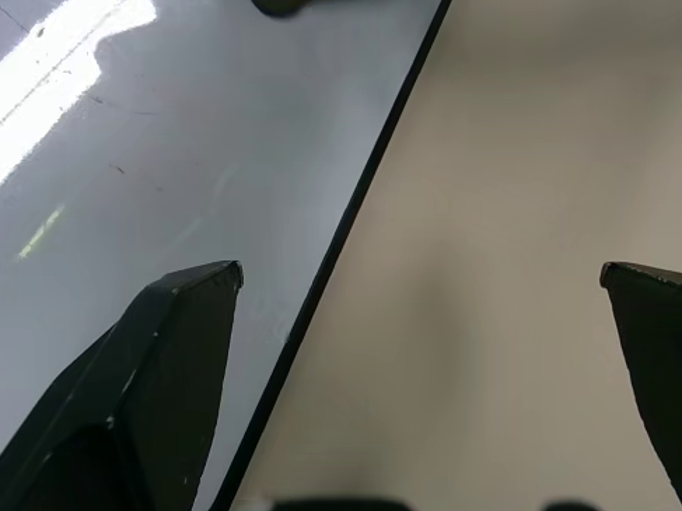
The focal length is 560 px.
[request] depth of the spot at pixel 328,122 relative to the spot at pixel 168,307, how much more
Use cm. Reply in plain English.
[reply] From the viewpoint, the spot at pixel 328,122 is farther than the spot at pixel 168,307 by approximately 9.9 cm.
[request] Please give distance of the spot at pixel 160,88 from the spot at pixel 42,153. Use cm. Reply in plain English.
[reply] Between the spot at pixel 160,88 and the spot at pixel 42,153, the distance is 3.4 cm.
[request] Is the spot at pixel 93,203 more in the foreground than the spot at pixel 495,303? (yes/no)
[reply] Yes
